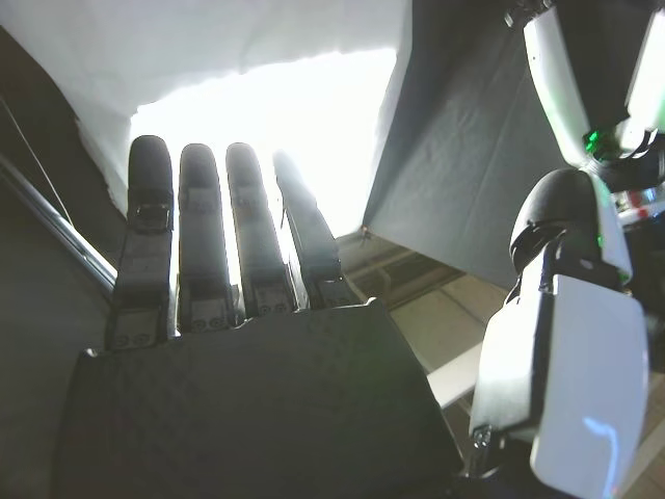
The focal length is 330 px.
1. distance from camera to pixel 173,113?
477 mm or so.
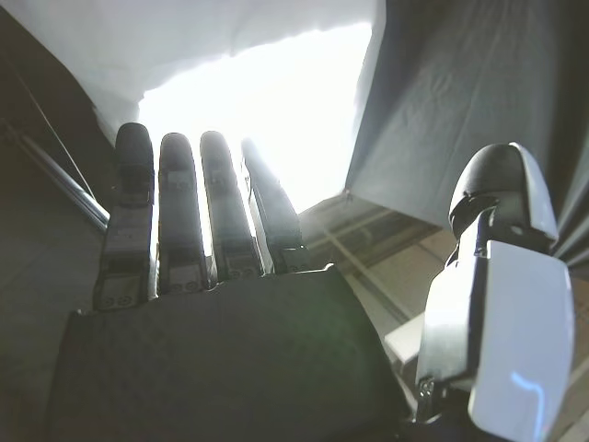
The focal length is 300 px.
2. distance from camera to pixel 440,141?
800 mm or so.
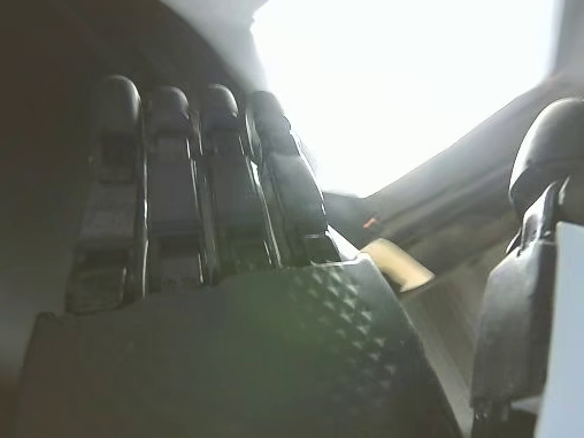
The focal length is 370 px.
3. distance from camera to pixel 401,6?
550 mm or so.
